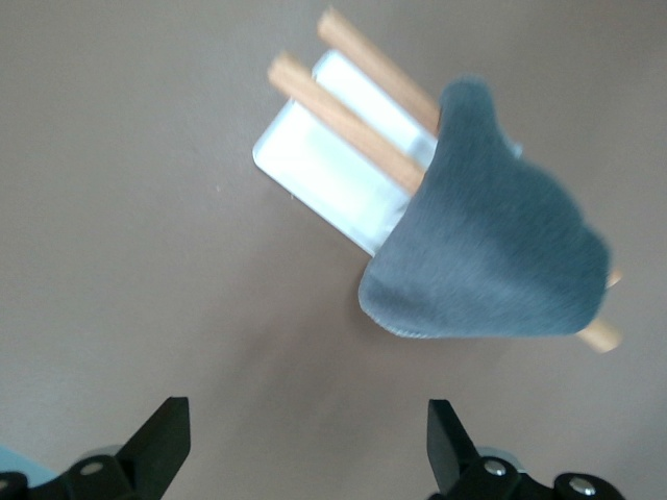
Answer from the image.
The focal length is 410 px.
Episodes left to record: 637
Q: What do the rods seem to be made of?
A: The rods seem to be made of wood.
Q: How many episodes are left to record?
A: There are 637 episodes left to record.
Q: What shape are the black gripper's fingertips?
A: They are angular and wedge-like.
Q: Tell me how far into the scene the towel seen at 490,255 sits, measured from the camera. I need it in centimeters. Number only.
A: 19.0
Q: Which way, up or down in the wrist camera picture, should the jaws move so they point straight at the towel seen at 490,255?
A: up
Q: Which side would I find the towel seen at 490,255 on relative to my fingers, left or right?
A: right
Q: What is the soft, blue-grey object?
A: A folded or draped cloth
